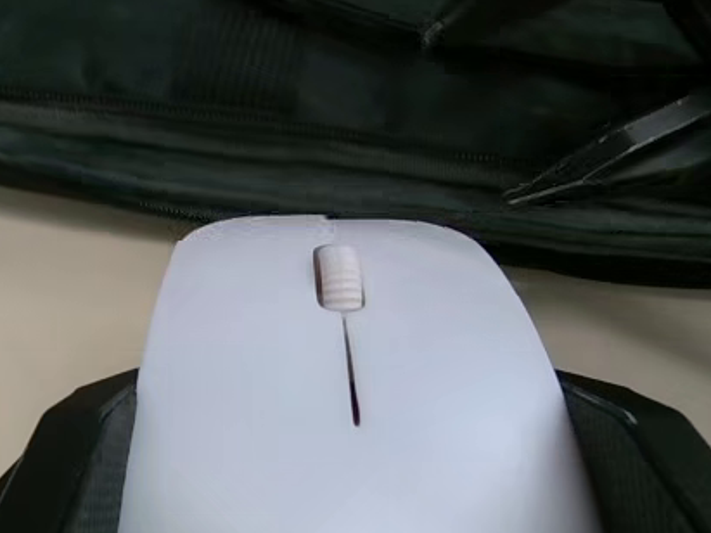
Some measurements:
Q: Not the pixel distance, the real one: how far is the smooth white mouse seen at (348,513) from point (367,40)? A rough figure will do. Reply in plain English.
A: Around 17 centimetres, point to point.
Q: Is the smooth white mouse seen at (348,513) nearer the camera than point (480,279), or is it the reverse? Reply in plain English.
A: The smooth white mouse seen at (348,513) is in front.
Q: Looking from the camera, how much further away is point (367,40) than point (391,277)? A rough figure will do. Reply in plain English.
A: Something like 12 centimetres.
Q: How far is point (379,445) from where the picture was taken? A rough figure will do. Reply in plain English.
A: About 8 centimetres.
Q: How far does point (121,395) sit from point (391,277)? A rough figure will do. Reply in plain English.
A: Somewhere around 4 centimetres.
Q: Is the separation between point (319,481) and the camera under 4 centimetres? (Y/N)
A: N
